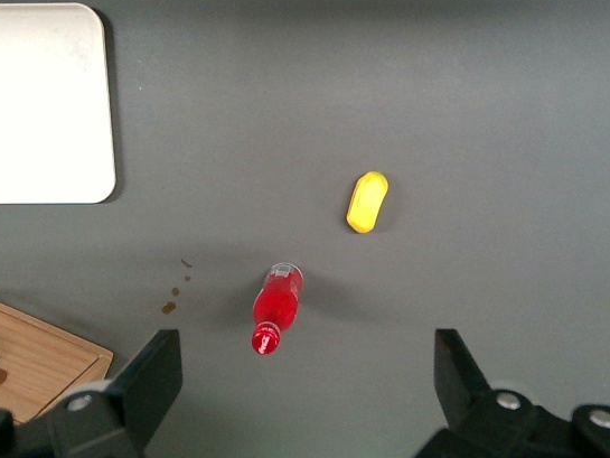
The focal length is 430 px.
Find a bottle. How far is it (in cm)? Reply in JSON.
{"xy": [275, 304], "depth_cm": 50.7}
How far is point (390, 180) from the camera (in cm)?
60.8
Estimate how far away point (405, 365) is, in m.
0.649
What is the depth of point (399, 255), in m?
0.624
